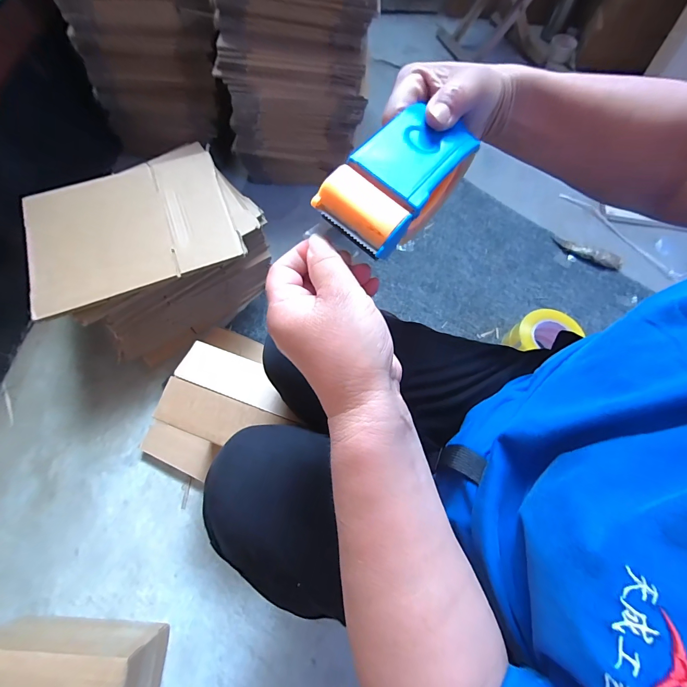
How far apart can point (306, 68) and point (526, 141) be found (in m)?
0.597

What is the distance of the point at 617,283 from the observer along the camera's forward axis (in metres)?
0.842

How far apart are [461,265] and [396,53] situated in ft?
2.938

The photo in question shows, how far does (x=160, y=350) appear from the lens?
0.767m

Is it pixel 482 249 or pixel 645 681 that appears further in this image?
pixel 482 249

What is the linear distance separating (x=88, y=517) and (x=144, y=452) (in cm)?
15.3

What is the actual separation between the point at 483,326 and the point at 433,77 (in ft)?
1.988

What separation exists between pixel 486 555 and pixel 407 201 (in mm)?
275

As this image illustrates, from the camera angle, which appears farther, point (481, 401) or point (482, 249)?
point (482, 249)

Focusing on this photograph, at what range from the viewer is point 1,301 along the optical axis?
29.00 inches

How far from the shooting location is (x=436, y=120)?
23.7 centimetres

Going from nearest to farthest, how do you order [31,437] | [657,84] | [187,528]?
[657,84], [187,528], [31,437]

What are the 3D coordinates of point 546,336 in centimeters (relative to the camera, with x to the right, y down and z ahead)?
(45.3, -1.5, 76.2)

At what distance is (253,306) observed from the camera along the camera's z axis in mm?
830

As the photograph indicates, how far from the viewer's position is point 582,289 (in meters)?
0.837

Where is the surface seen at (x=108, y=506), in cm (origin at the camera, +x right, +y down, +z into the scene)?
(-45.5, 31.5, 65.9)

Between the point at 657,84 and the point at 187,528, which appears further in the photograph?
the point at 187,528

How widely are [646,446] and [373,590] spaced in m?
0.170

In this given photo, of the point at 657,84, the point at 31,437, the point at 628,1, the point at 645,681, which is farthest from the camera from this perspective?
the point at 628,1

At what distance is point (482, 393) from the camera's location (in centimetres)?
38.1

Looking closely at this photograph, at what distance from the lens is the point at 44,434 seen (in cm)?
71.8

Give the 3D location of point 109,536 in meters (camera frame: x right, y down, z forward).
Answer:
(-0.440, 0.363, 0.641)

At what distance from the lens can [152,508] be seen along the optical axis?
0.658 m
